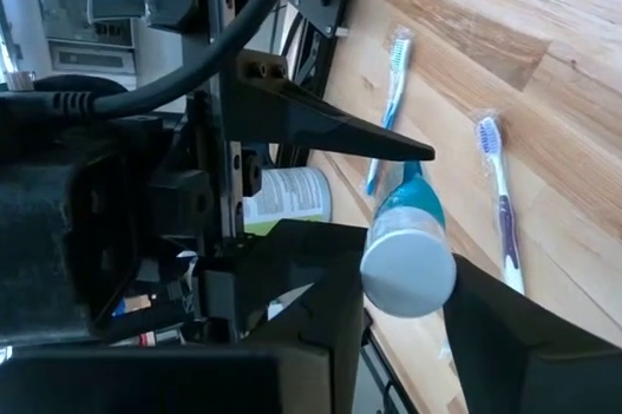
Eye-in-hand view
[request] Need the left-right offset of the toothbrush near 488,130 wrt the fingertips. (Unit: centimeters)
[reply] 8.9 centimeters right.
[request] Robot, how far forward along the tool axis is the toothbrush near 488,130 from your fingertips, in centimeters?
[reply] About 22.0 centimeters.
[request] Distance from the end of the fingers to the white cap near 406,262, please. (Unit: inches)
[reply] About 0.8 inches.
